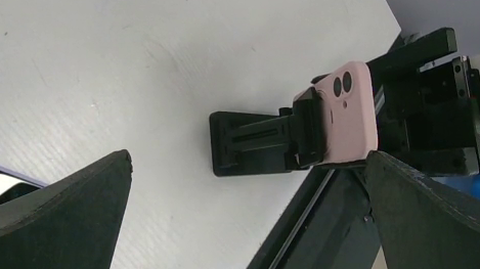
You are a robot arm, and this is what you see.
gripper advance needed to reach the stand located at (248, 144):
14.5 centimeters
